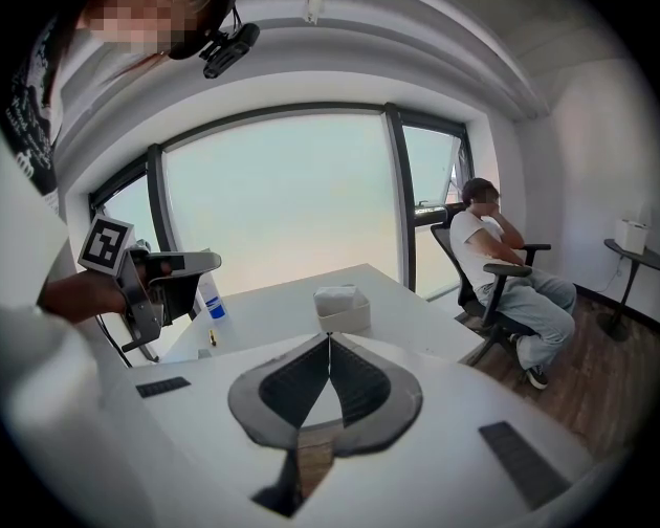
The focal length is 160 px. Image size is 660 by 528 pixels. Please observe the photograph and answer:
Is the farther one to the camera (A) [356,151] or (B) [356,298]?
(A) [356,151]

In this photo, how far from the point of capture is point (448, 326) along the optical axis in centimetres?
29.6

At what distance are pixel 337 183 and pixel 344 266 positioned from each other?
1.855ft

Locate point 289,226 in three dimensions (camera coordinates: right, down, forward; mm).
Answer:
(-257, -236, 975)

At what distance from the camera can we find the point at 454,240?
2.818 feet

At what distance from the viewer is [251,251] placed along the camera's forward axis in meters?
0.966

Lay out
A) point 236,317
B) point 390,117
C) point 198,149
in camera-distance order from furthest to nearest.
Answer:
point 390,117
point 198,149
point 236,317

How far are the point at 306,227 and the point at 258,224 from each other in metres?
0.308

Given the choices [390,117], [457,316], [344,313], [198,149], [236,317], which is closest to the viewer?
[344,313]

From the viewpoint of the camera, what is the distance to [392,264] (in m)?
1.198

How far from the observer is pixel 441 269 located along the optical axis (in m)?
1.340

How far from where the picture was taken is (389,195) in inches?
41.30

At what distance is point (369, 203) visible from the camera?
103.7cm

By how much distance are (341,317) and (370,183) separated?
0.978m

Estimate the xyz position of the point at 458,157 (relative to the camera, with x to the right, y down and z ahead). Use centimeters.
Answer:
(127.5, -104.7, 112.5)

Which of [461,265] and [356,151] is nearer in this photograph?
[461,265]

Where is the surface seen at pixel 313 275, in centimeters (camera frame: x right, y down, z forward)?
(-11.2, 7.6, 109.0)

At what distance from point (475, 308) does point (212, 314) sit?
133.3 cm

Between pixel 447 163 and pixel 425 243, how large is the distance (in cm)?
90.6

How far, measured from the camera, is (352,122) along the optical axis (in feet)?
2.828

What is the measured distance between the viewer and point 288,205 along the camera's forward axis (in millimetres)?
940

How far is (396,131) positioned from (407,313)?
3.854 feet
